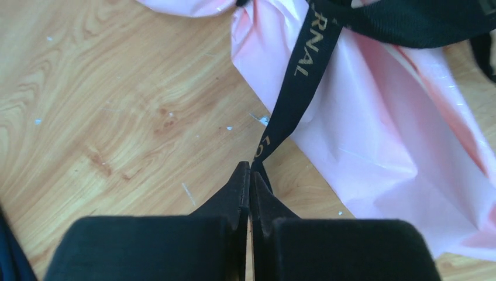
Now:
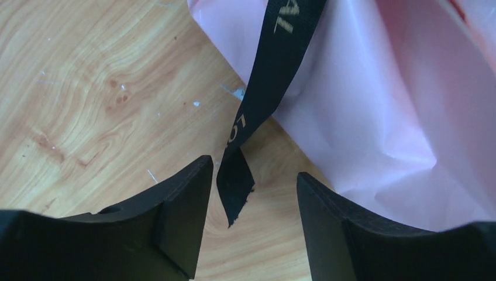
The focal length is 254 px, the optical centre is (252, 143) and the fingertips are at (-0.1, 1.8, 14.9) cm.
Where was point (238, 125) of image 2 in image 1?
[264, 144]
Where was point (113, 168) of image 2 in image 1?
[152, 181]
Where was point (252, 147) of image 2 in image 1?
[272, 164]
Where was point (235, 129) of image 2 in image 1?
[261, 147]
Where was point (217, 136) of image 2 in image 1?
[244, 154]
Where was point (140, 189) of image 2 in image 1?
[173, 201]
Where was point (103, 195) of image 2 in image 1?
[140, 206]
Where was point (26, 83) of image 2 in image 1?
[92, 110]
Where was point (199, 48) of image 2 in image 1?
[235, 86]
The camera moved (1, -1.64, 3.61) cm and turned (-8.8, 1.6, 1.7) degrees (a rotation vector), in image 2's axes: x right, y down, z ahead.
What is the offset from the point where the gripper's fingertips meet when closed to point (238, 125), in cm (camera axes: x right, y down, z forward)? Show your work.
Same point in image 1: (264, 144)
Lens distortion: small
With the camera's turn undone = (264, 144) rotated by (8.8, -1.6, -1.7) degrees = (256, 104)
Disparity in y = 104 − 125 = -21 px
Pixels from centre = 104 − 143 = -39 px
Depth = (focal length × move down − pixels from centre × move ahead) ÷ disparity = (254 × (-1.64) − (-39) × 3.61) ÷ (-21) = (-416.56 − (-140.79)) ÷ (-21) = -275.77 ÷ (-21) = 13.1 cm
Right of the camera = (x − centre x) × depth ÷ focal length = (238 − 252) × 13.1 ÷ 254 = -0.7 cm
Down from the camera = (y − centre y) × depth ÷ focal length = (125 − 143) × 13.1 ÷ 254 = -0.9 cm
From the fingertips = (right, down, depth) − fingertips = (-0.7, -0.9, 13.1) − (-0.1, 1.8, 14.9) = (-0.6, -2.7, -1.8) cm
Between the fingers? no
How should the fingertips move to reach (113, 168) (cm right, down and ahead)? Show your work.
Same point in image 1: (152, 181)
Lens distortion: small
With the camera's turn undone = (152, 181) rotated by (8.8, -1.6, -1.7) degrees = (146, 145)
Disparity in x = 146 − 113 = 33 px
Pixels from centre = 146 − 252 = -106 px
Depth = (focal length × move right − pixels from centre × move ahead) ÷ disparity = (254 × 1 − (-106) × 3.61) ÷ 33 = (254 − (-382.66)) ÷ 33 = 636.66 ÷ 33 = 19.3 cm
Right of the camera = (x − centre x) × depth ÷ focal length = (113 − 252) × 19.3 ÷ 254 = -10.6 cm
Down from the camera = (y − centre y) × depth ÷ focal length = (168 − 143) × 19.3 ÷ 254 = 1.9 cm
From the fingertips = (right, down, depth) − fingertips = (-10.6, 1.9, 19.3) − (-0.1, 1.8, 14.9) = (-10.5, 0.1, 4.4) cm
Between the fingers? no
